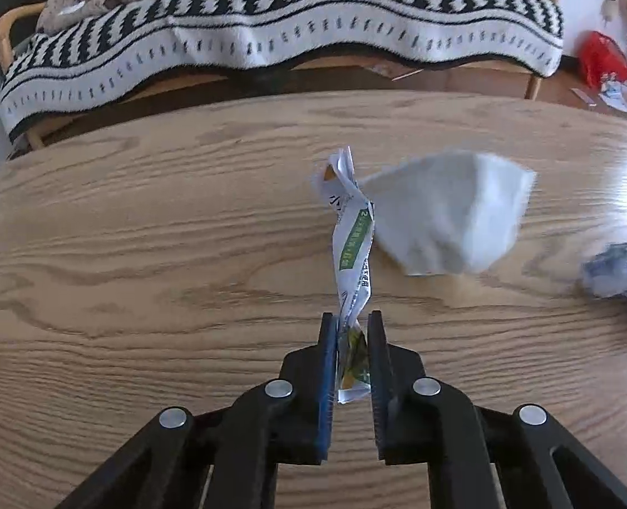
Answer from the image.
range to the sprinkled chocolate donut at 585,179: sprinkled chocolate donut not found
pixel of the striped sofa: 291,5
wooden table pixel: 124,267
3D distance between point 183,455 and point 577,464: 7.9 cm
depth of the crumpled white paper at 452,217: 13.6 cm
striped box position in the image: not in frame
